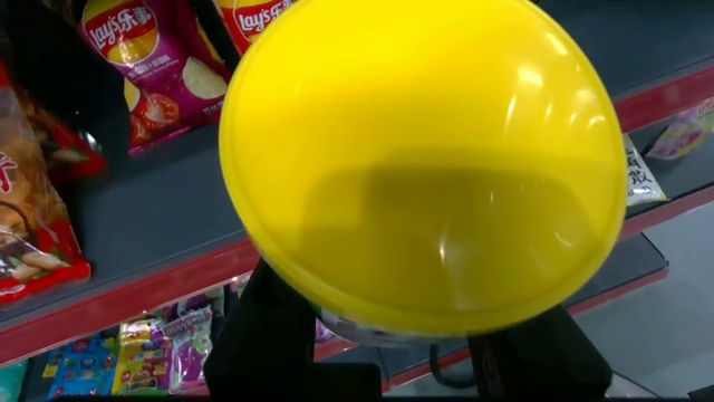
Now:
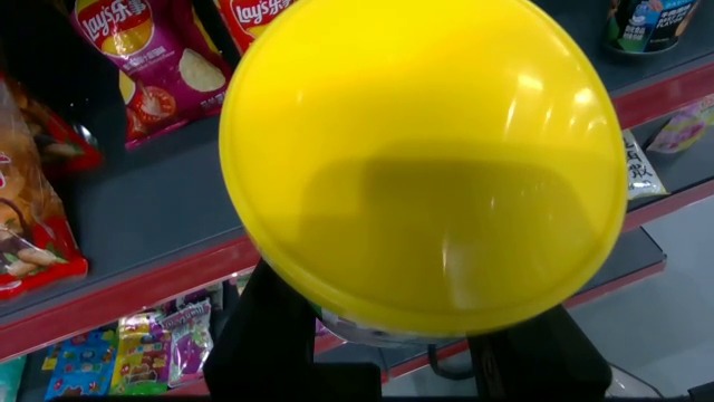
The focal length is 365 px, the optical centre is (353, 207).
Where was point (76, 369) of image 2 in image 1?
[77, 376]
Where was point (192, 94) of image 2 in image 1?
[195, 101]
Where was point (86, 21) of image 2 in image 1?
[93, 31]
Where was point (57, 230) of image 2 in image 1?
[61, 234]
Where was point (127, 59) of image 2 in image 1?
[132, 67]
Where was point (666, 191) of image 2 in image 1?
[666, 197]
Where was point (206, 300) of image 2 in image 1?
[208, 307]
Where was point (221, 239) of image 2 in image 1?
[222, 243]
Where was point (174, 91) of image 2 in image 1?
[178, 98]
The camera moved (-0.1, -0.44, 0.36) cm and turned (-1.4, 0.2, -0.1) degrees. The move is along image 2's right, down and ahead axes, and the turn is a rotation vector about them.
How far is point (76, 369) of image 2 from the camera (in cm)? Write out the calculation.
Match in image 1: (77, 376)
Lens distortion: small
With the camera's turn undone = (77, 376) rotated by (1.4, -0.2, 0.1) degrees = (78, 365)
Shift in y = 365 - 369 = -4 px, too small to triangulate
Depth by eye ≈ 68.9 cm
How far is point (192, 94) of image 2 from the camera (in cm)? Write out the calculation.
Match in image 1: (195, 101)
Lens distortion: small
With the camera's turn undone = (195, 101) rotated by (1.4, -0.2, 0.1) degrees = (192, 91)
Shift in y = 91 - 94 = -3 px, too small to triangulate
Depth by eye ≈ 41.0 cm
